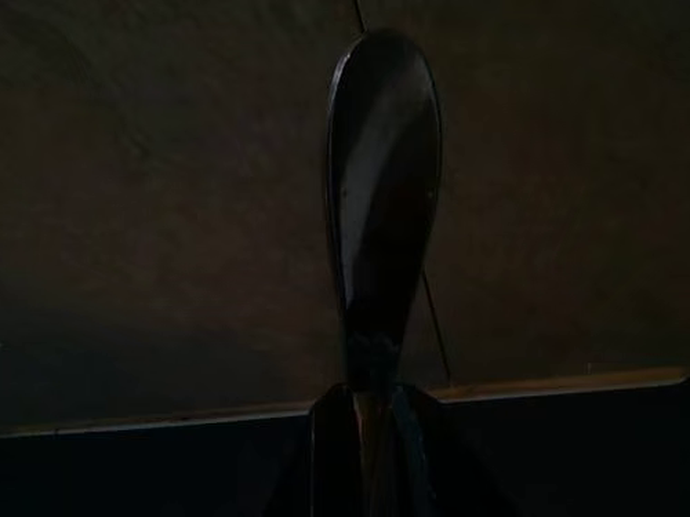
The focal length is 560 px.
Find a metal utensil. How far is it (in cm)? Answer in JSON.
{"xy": [377, 235], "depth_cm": 10.0}
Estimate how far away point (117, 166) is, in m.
0.41
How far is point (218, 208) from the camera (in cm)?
44.0
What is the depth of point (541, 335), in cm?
58.3
